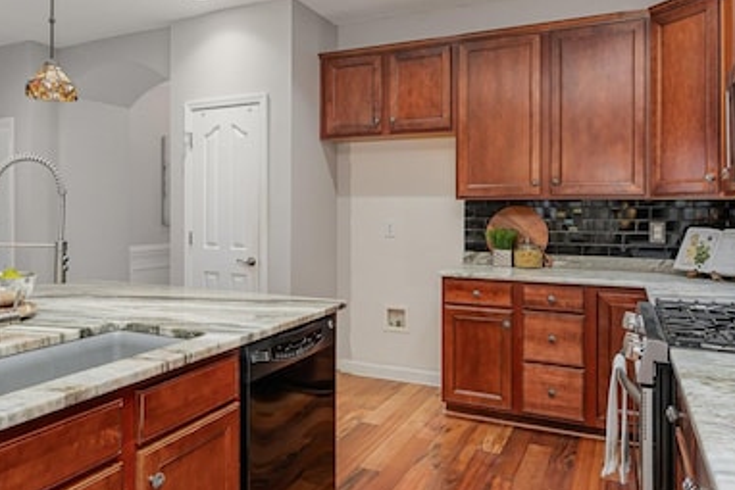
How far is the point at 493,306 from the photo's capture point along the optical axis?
11.2ft

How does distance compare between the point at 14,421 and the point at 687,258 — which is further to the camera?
the point at 687,258

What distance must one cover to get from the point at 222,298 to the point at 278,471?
737 mm

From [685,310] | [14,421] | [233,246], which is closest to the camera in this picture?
[14,421]

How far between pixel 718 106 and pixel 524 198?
114 centimetres

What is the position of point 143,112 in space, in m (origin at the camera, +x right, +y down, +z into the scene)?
(-2.31, -1.37, 5.61)

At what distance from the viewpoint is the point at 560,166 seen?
3484mm

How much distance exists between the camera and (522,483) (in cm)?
281

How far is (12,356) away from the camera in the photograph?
65.4 inches

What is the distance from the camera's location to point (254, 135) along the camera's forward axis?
12.5 ft

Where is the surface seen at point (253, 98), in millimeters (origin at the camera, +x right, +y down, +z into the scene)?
(-787, -1004, 3768)

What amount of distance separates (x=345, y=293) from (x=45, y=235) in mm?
2608

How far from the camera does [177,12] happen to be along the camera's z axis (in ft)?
12.7

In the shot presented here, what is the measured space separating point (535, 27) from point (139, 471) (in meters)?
3.21

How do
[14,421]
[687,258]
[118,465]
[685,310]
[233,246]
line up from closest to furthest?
[14,421] → [118,465] → [685,310] → [687,258] → [233,246]

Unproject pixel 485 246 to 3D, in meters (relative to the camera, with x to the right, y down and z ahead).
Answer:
(0.80, 0.00, 3.95)

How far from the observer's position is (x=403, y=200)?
419 centimetres

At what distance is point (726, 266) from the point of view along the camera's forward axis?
3118 millimetres

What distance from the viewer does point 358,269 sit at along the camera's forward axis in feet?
14.4

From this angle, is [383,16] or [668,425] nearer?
[668,425]

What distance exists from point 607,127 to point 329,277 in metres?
2.10

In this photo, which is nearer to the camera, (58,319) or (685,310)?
(58,319)

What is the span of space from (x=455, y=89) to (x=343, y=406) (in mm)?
2198
